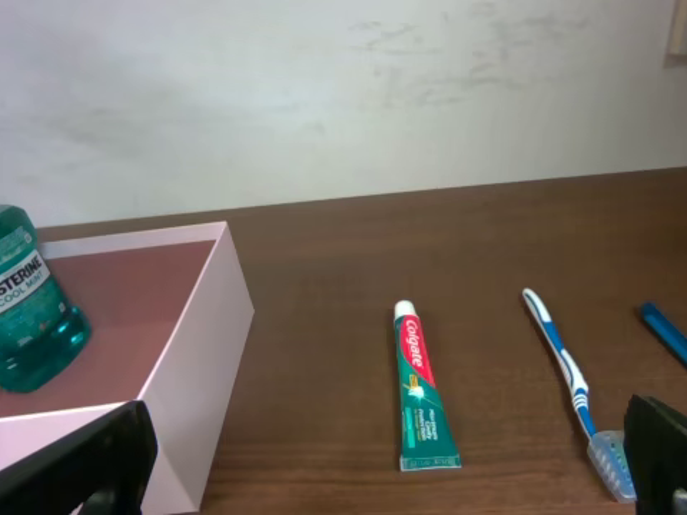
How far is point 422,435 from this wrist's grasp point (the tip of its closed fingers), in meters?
0.197

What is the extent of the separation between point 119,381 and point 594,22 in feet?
1.980

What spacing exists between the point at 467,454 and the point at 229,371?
0.177 meters

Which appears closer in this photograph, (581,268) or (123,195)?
(581,268)

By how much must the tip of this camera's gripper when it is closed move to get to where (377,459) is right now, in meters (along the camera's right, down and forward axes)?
(0.014, 0.087, 0.183)

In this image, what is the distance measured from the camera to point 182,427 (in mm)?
258

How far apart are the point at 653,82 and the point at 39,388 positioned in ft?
2.322

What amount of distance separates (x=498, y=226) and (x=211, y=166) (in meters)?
0.378

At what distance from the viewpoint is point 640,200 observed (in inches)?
20.19

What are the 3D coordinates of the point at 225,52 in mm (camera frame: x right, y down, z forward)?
(-138, -242, 555)

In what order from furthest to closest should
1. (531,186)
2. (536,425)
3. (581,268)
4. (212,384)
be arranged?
(531,186) → (581,268) → (212,384) → (536,425)

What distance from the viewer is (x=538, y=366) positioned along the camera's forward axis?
1.050 feet

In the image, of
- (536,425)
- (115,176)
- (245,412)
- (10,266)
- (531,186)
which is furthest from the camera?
(115,176)

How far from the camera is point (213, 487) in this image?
0.918 ft

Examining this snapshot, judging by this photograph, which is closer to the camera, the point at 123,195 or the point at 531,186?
the point at 531,186

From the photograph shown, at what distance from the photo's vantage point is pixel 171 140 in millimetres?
614

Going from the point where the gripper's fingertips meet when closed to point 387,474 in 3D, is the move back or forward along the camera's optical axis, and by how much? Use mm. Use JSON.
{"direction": "forward", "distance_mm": 173}

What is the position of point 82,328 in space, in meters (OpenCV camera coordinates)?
(-0.227, 0.062, 0.421)

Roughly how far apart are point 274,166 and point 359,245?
18.7 cm

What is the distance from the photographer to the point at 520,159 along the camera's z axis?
1.944 ft

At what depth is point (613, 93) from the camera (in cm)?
54.2

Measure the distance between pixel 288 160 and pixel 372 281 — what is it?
0.246 meters

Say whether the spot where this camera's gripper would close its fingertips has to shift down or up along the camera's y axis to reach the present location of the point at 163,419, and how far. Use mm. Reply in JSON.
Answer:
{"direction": "down", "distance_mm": 47}

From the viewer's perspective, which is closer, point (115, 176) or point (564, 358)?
point (564, 358)

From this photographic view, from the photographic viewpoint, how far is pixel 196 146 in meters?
0.616

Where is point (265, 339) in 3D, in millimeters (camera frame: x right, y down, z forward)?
(-64, 69, 395)

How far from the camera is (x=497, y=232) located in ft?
1.619
